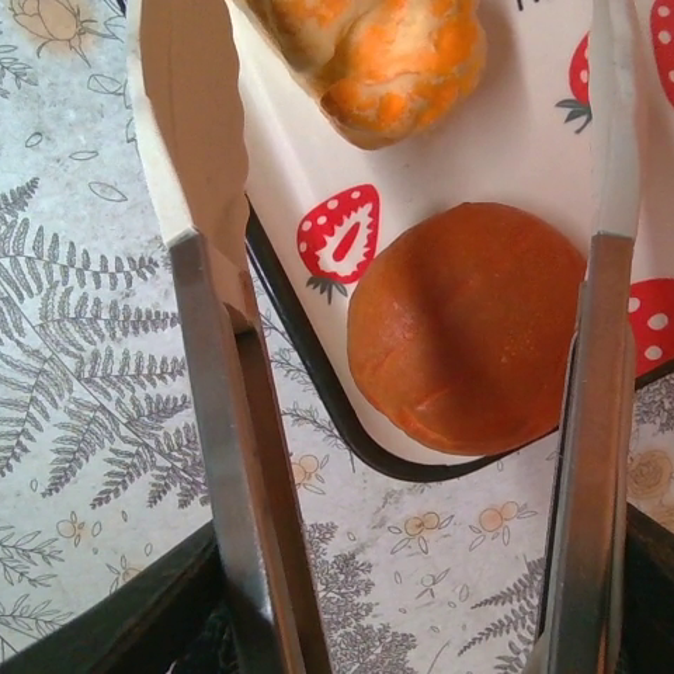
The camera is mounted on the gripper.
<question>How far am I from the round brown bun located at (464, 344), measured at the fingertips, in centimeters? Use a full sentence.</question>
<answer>The straight-line distance between the gripper tips and the round brown bun located at (464, 344) is 8.5 centimeters.</answer>
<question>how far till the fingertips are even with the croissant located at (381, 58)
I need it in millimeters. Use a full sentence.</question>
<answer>Looking down the gripper's axis, the fingertips are behind the croissant located at (381, 58) by 103 millimeters.</answer>
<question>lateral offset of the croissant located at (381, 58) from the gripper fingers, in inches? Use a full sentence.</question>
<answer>The lateral move that lines the hand up with the croissant located at (381, 58) is 0.4 inches to the left.</answer>
